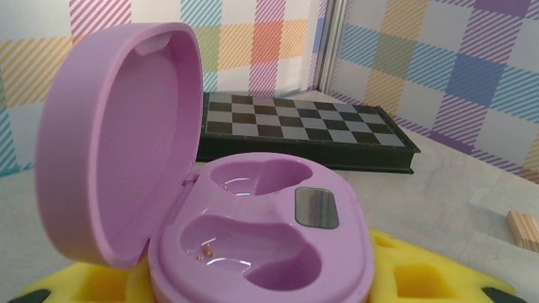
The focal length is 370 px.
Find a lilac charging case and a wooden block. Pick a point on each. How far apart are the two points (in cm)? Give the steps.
Lilac charging case: at (276, 255), depth ≈ 6.7 cm
Wooden block: at (528, 228), depth ≈ 47.7 cm
Gap in the image plane ≈ 36.9 cm
Depth gap = 47.7 - 6.7 = 41.0 cm
Distance = √(gap in the image plane² + depth gap²) = √(36.9² + 41.0²) = 55.2 cm
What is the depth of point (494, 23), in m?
0.69
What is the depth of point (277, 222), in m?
0.07
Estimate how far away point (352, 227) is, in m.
0.07
